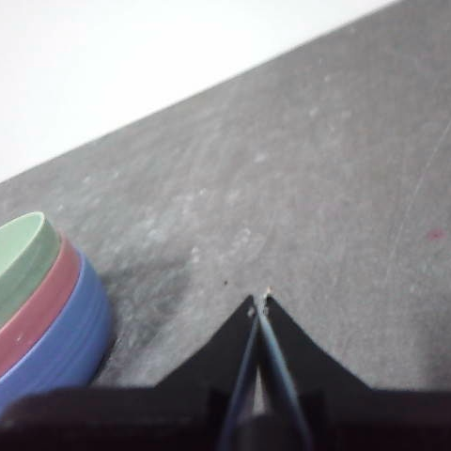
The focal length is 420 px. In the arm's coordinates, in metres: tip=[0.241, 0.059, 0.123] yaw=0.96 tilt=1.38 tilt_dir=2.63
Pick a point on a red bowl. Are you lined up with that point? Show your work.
Red bowl: pixel (22, 324)
Where the gripper would land, going straight down: below the image
Offset right in the image ~ -0.167 m
Offset up in the image ~ 0.081 m
Image right, in the arm's axes = (cos(yaw), sin(yaw)) = (cos(0.96), sin(0.96)) = (0.574, 0.819)
Image up, in the arm's axes = (-sin(yaw), cos(yaw)) = (-0.819, 0.574)
Move = offset right * image right + offset up * image up = -0.167 * (0.574, 0.819) + 0.081 * (-0.819, 0.574) = (-0.162, -0.090) m
New position = tip + move = (0.241, 0.059) + (-0.162, -0.090) = (0.079, -0.031) m
Distance to move = sqrt((-0.162)**2 + (-0.090)**2) = 0.185 m
Lined up (within 0.02 m)? 0.185 >= 0.02, so no
